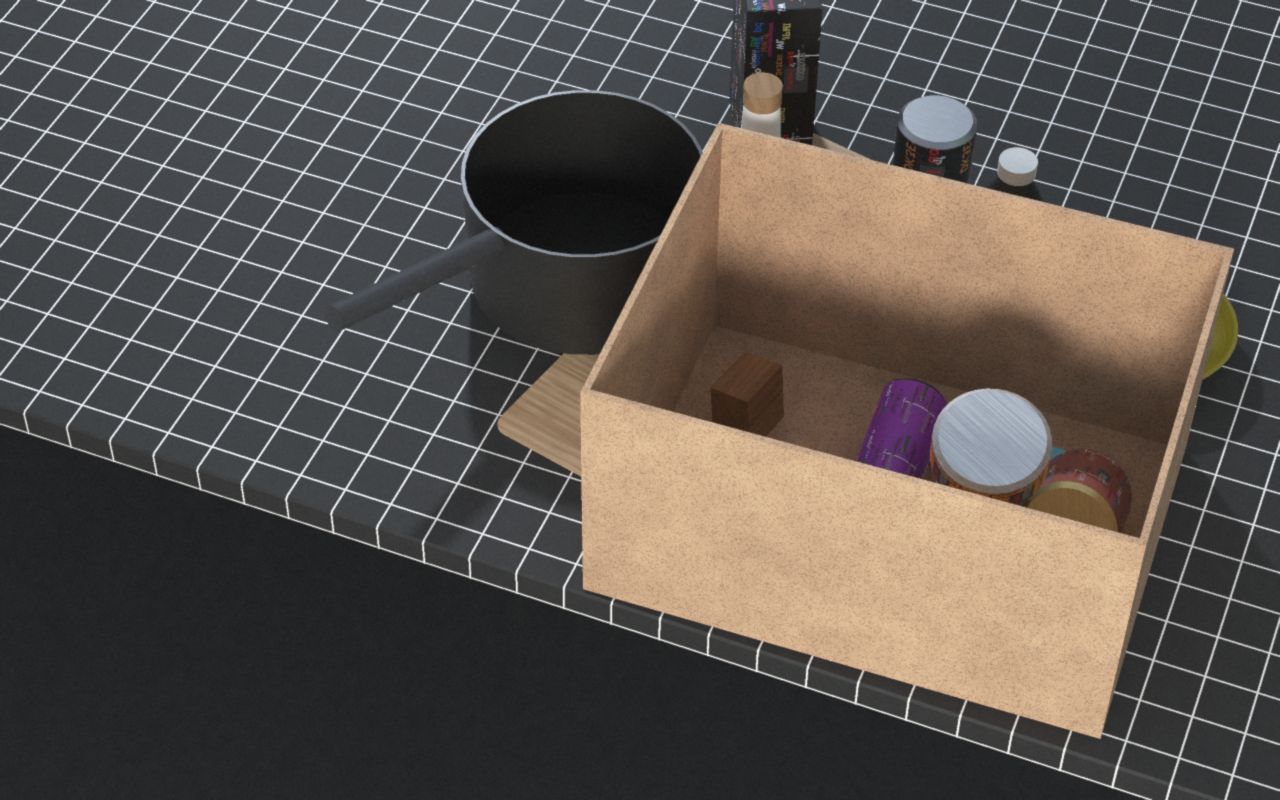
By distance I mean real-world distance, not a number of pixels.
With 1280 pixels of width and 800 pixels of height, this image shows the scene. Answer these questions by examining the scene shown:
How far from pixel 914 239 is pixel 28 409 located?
721mm

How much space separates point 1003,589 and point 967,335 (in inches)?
12.53

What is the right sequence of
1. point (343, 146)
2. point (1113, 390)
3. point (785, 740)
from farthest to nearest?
point (785, 740)
point (343, 146)
point (1113, 390)

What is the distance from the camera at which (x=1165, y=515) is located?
6.660 feet

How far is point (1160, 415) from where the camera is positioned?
206.7 cm

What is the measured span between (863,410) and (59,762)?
993 millimetres

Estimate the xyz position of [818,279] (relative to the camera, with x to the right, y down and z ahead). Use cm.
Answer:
(14.2, -9.6, 209.2)

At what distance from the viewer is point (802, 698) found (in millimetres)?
2696

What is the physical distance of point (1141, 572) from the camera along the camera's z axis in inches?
70.78

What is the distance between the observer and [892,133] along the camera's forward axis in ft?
7.681

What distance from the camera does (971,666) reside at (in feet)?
6.203

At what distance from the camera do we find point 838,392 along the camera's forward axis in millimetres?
2122

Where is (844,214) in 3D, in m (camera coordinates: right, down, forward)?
(0.158, -0.144, 2.031)

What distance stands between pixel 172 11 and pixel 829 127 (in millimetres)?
626

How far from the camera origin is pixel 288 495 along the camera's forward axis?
205.1 centimetres

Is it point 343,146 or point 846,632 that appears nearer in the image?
point 846,632

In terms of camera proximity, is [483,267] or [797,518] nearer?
[797,518]
